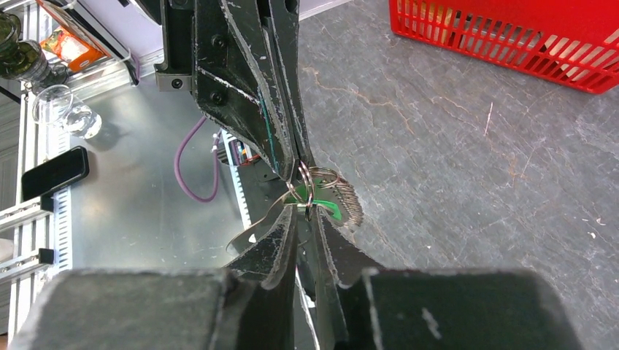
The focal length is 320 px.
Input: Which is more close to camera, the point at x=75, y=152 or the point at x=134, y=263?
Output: point at x=134, y=263
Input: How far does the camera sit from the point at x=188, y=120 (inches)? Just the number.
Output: 25.5
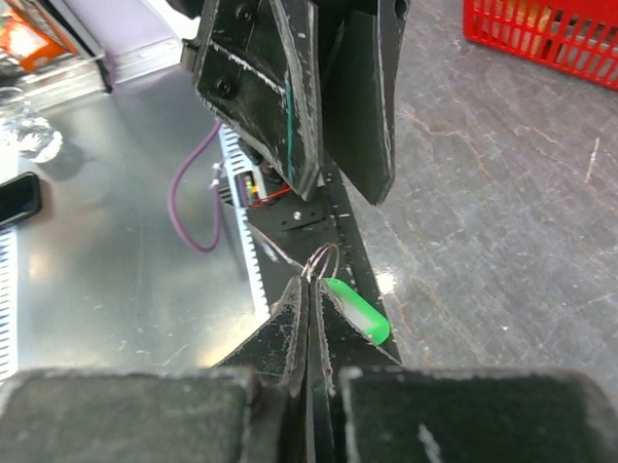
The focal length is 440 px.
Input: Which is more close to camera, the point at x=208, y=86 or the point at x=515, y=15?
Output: point at x=208, y=86
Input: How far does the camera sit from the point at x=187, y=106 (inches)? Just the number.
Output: 27.6
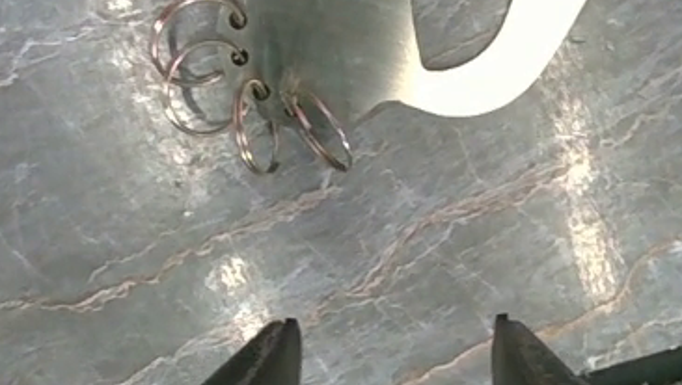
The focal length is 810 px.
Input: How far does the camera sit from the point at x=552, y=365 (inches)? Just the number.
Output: 4.7
